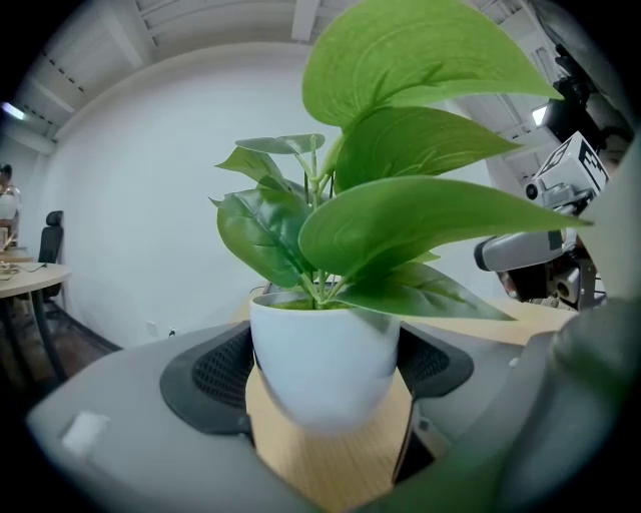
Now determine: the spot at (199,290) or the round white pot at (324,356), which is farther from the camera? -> the spot at (199,290)
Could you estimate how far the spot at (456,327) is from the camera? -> approx. 274 millimeters
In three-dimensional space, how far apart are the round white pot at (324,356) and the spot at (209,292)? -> approx. 879 millimeters
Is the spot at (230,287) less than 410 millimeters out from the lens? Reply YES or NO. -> NO
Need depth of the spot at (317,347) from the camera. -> approx. 51 millimeters
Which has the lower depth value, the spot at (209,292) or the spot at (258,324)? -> the spot at (258,324)
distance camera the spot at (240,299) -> approx. 716 millimeters
